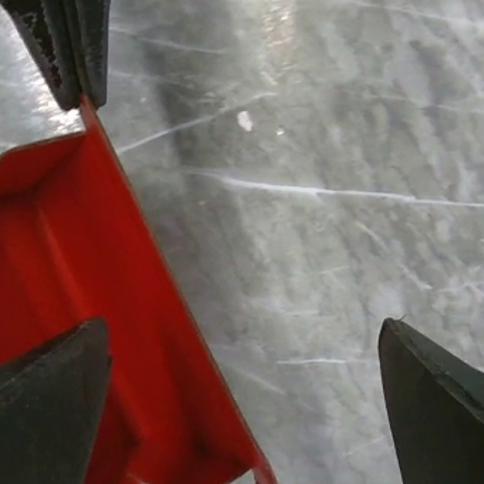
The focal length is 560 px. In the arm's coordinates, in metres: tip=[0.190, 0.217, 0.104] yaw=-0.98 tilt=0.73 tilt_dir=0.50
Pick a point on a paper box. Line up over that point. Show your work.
Paper box: at (12, 259)
Going straight down, the gripper lands at: (238, 272)
Gap right in the picture: about -0.081 m
Gap up in the picture: about 0.012 m
Picture right, in the arm's axes = (cos(yaw), sin(yaw)) = (cos(-0.98), sin(-0.98)) = (0.557, -0.830)
Picture up, in the arm's axes = (-sin(yaw), cos(yaw)) = (0.830, 0.557)
Move = gap right * picture right + gap up * picture up = -0.081 * (0.557, -0.830) + 0.012 * (0.830, 0.557) = (-0.035, 0.074) m
New position = tip + move = (0.190, 0.217) + (-0.035, 0.074) = (0.155, 0.291) m
Distance to move = sqrt((-0.035)^2 + 0.074^2) = 0.082 m
Lined up already (within 0.02 m)? 0.082 >= 0.02, so no
